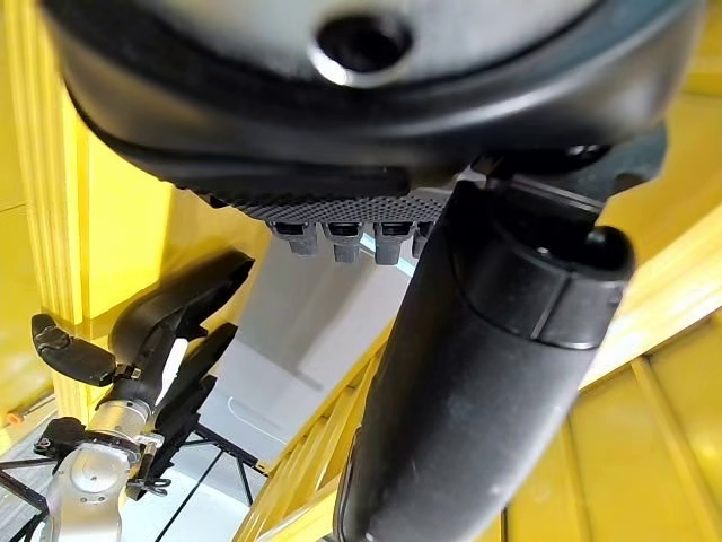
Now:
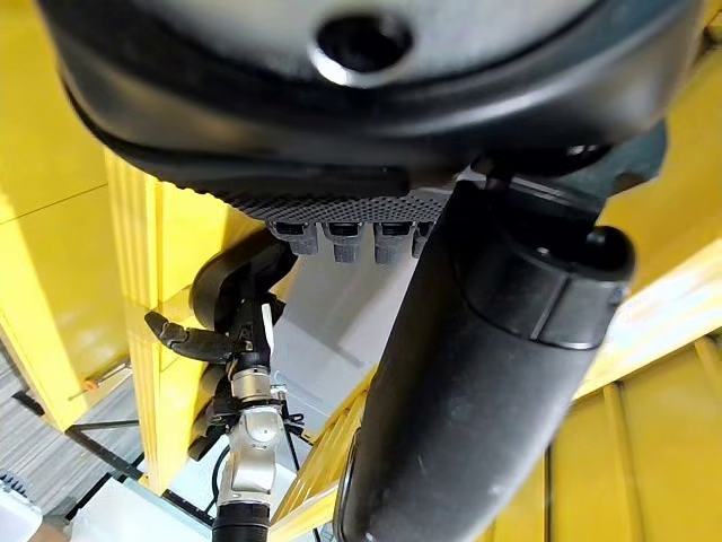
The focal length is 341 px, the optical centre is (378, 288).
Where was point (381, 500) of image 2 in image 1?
on the gripper
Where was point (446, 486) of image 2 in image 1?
on the gripper
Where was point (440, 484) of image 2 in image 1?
on the gripper
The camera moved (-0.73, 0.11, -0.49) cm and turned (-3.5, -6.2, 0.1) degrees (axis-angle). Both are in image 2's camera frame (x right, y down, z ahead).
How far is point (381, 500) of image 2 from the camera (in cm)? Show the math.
Same point in image 1: it moves with the camera, so can't triangulate
Estimated depth ≈ 8.7 cm
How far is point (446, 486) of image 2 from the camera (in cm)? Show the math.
Same point in image 1: it moves with the camera, so can't triangulate
Estimated depth ≈ 7.7 cm
